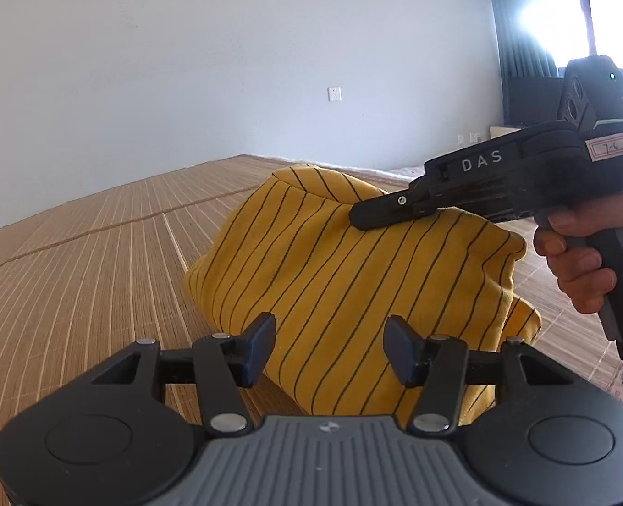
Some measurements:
**Point to a bamboo mat, then give the depth in centimetres.**
x=79, y=246, 61.7 centimetres

